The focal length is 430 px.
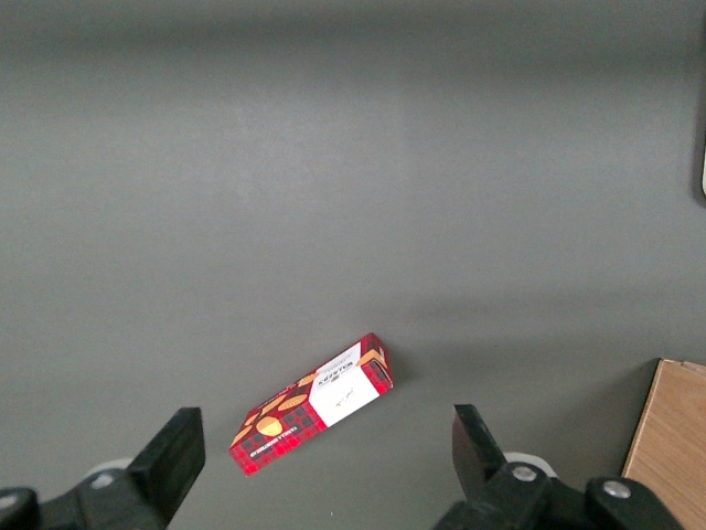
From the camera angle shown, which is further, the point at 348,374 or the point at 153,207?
the point at 153,207

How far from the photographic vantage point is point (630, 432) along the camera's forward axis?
0.575m

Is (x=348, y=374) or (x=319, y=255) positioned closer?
(x=348, y=374)

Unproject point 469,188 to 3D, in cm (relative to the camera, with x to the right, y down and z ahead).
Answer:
(14.1, -10.3, 53.2)

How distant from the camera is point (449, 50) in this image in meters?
0.505

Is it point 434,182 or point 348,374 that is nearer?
point 348,374

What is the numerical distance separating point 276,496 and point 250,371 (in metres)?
0.187

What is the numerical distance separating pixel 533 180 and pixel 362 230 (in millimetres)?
221

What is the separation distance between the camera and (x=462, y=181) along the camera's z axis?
0.530m

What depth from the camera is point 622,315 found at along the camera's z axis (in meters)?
0.552

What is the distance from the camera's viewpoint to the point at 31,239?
21.80 inches

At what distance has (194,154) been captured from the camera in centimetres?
53.4

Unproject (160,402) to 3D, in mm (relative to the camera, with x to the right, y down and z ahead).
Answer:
(-272, 183, 593)

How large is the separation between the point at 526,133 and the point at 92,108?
53.7cm

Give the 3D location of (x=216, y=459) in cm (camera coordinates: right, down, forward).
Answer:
(-20.0, 27.2, 61.2)

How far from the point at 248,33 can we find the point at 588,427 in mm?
671

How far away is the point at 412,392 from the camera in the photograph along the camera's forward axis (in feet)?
1.882

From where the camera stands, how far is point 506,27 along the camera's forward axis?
19.67 inches

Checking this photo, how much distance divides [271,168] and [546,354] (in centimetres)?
42.9

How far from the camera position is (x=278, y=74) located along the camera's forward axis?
51.6 cm

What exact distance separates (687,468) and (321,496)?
0.451 m
